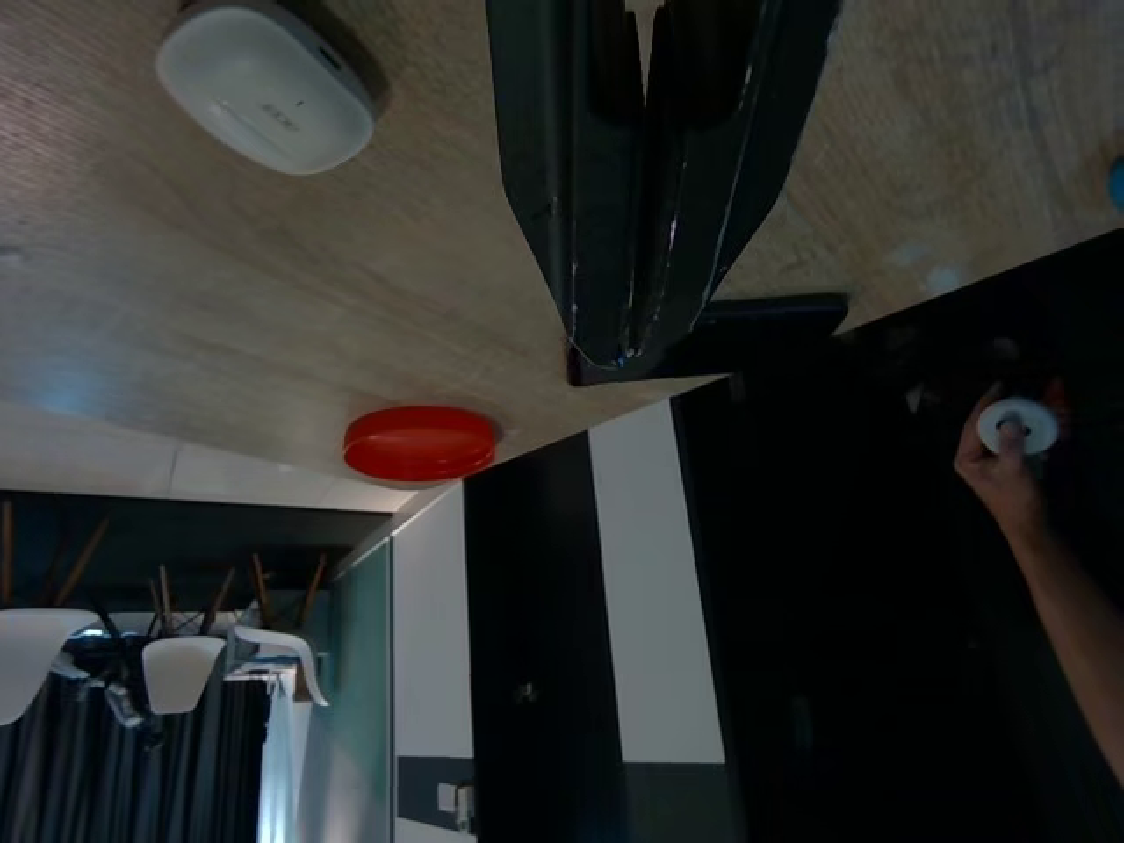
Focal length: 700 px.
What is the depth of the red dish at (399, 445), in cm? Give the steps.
Real size: about 12.0 cm
Edges: (343, 445), (496, 445)
Size in pixels = 496 - 343 = 153 px
Distance from the camera = focal length * real size / size in pixels = 700 * 12.0 / 153 = 54.9 cm
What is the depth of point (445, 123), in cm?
23.8
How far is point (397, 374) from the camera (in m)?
0.443
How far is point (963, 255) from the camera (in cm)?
35.8
